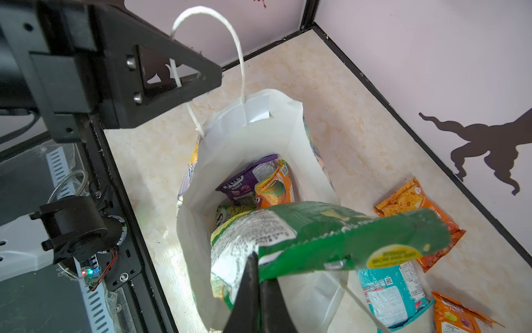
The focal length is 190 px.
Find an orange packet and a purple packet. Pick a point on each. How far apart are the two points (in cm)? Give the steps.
Orange packet: at (409, 199), depth ≈ 43.9 cm
Purple packet: at (239, 188), depth ≈ 36.5 cm
Gap across the image ≈ 39.5 cm
Depth gap = 43.9 − 36.5 = 7.4 cm
Distance = √(gap across the image² + depth gap²) = √(39.5² + 7.4²) = 40.2 cm
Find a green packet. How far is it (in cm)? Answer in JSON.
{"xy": [307, 243], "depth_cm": 7.9}
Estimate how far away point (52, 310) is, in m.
0.36
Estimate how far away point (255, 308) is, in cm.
6.3
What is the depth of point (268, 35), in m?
0.64
